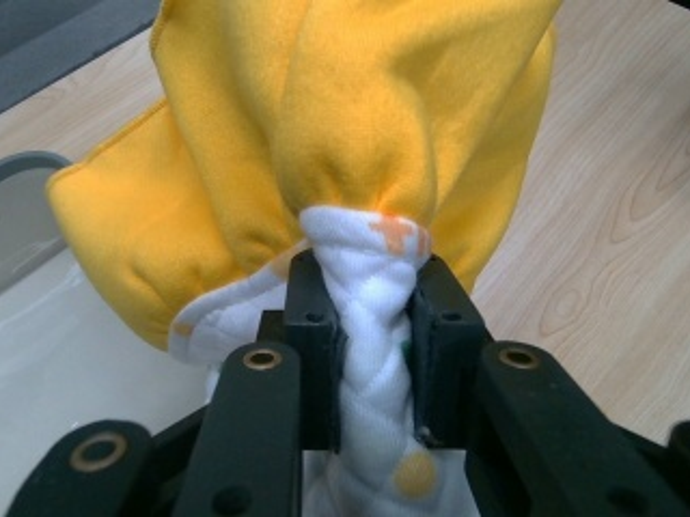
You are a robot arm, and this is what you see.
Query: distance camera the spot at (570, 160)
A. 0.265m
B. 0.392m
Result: B
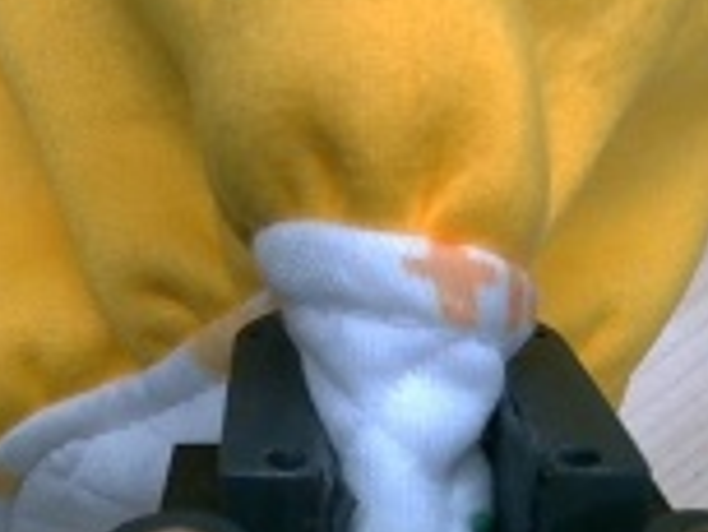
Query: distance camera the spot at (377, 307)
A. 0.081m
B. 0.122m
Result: A
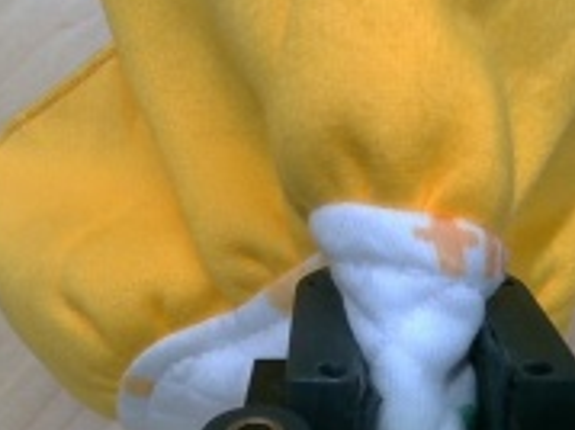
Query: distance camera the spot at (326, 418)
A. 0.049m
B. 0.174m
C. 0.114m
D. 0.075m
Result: D
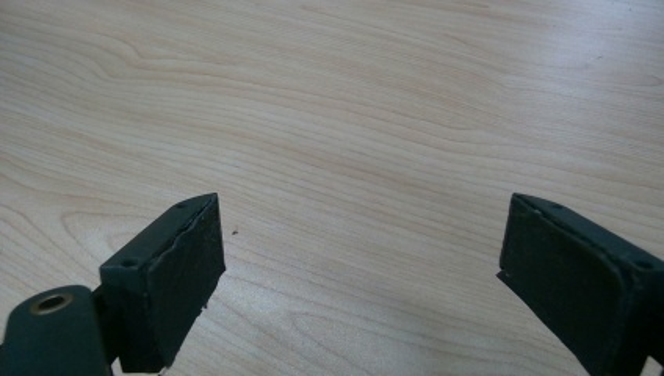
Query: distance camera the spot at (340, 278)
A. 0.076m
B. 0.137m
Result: B
